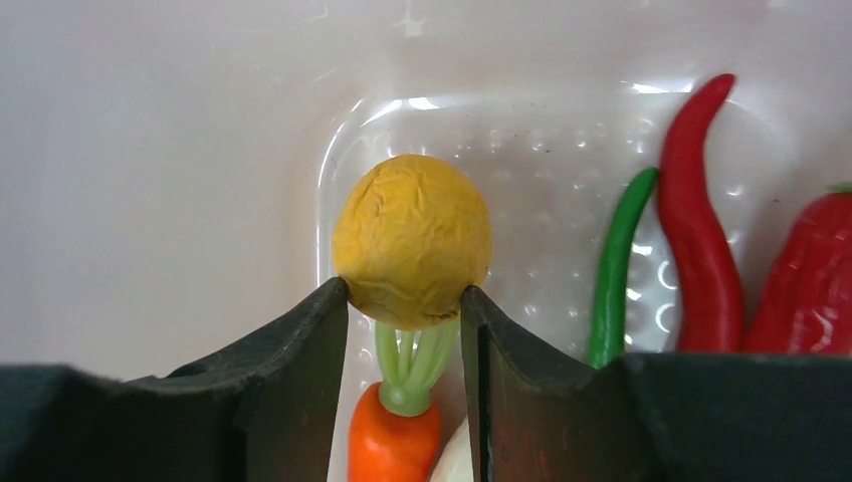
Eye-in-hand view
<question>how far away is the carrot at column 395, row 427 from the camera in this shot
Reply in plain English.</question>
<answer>The depth is 17.6cm.</answer>
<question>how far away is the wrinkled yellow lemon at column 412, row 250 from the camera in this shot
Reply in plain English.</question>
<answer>The depth is 13.2cm.</answer>
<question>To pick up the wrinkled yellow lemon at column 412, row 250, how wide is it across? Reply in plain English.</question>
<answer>Close to 5.2cm.</answer>
